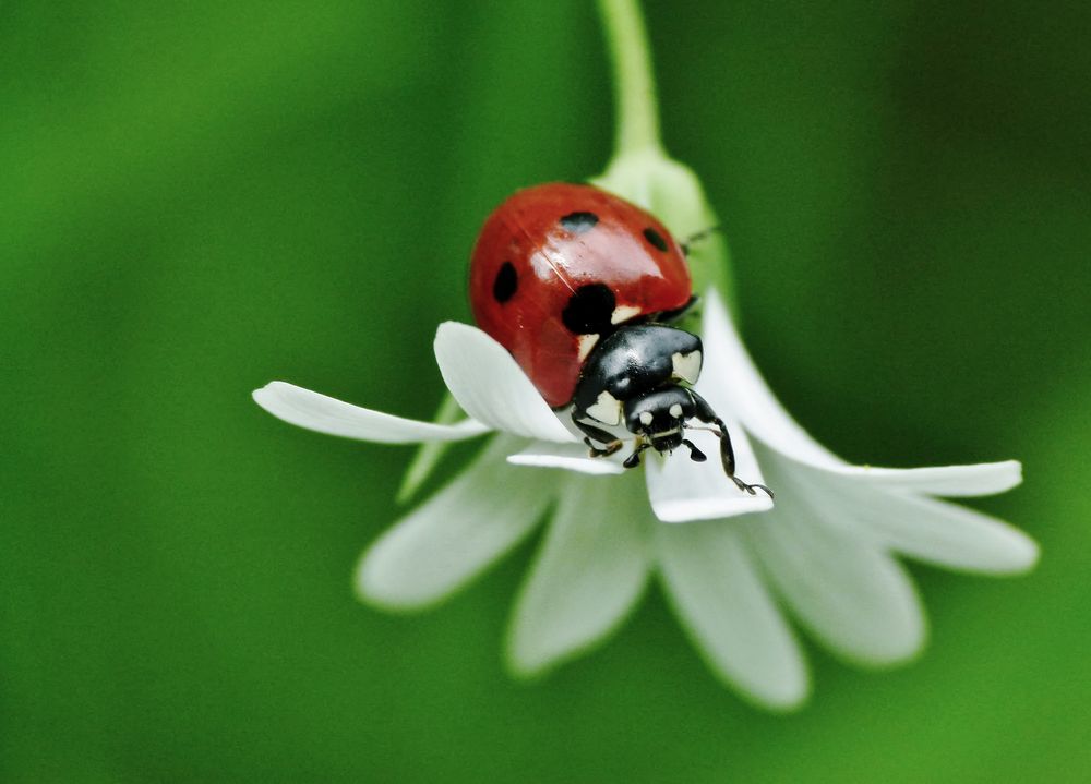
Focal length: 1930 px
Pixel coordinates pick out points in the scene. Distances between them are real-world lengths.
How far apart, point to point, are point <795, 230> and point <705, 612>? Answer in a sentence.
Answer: The vector from point <795, 230> to point <705, 612> has a length of 1.2 cm.
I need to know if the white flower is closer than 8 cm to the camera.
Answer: yes
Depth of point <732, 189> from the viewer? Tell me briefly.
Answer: Measured from the camera, point <732, 189> is 5.4 cm away.
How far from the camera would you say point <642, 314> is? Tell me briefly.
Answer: The camera is separated from point <642, 314> by 4.0 cm.
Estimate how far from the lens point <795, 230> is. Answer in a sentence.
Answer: Relative to the camera, point <795, 230> sits at a depth of 5.4 cm.
